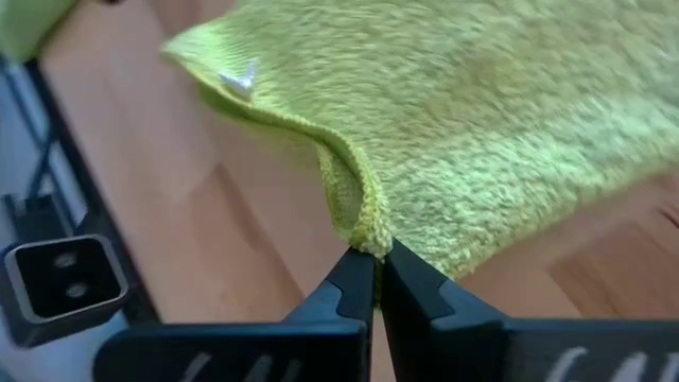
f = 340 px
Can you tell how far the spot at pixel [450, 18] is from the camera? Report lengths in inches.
~5.0 inches.

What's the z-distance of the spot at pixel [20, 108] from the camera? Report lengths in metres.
~0.270 metres.

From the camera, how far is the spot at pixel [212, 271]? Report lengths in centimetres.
~17.9 centimetres.

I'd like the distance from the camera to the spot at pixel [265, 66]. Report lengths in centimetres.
~15.4 centimetres.

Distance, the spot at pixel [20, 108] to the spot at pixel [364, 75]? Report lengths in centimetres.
~29.4 centimetres.

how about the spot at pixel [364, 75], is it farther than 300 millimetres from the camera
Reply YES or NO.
NO.

